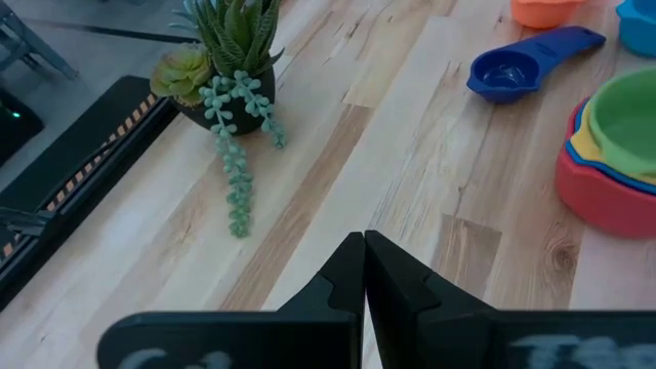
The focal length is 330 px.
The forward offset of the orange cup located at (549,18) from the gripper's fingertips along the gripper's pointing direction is 24.6 centimetres.
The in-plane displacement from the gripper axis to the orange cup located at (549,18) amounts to 19.3 centimetres right and 9.9 centimetres up.
